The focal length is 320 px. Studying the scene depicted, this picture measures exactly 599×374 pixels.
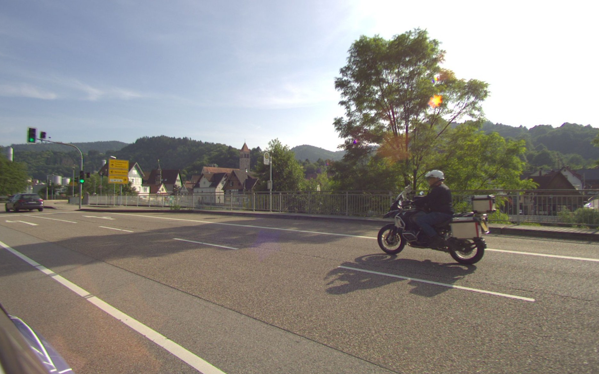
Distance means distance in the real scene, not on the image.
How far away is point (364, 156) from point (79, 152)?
25.8 meters

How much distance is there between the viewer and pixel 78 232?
11.6 m

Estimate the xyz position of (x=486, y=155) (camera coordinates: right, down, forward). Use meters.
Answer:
(8.38, -1.36, 14.48)

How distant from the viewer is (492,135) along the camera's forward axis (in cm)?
1532

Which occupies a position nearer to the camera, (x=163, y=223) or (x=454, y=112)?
(x=163, y=223)

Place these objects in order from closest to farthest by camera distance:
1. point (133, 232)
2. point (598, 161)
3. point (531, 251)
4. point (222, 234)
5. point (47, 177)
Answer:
1. point (531, 251)
2. point (222, 234)
3. point (133, 232)
4. point (598, 161)
5. point (47, 177)

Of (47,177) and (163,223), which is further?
(47,177)

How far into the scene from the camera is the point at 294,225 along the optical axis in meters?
12.9

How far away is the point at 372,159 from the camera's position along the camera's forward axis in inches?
865

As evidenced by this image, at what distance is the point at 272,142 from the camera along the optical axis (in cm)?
2639

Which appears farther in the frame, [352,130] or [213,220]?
[352,130]

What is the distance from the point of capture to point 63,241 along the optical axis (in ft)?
30.9

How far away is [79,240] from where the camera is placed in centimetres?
964

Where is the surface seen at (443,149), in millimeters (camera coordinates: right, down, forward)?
(8247, -2113, 18390)

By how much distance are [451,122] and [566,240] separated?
14837mm

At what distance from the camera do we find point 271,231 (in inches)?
447

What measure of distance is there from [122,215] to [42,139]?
13.5 metres

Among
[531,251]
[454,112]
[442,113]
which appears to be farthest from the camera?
[442,113]

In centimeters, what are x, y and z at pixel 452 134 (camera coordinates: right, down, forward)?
(861, -288, 1807)

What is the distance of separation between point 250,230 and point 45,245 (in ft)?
19.6

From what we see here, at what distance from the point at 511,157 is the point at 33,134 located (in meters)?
33.7

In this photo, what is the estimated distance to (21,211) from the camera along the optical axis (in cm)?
2329

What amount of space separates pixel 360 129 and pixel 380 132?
4.69 feet
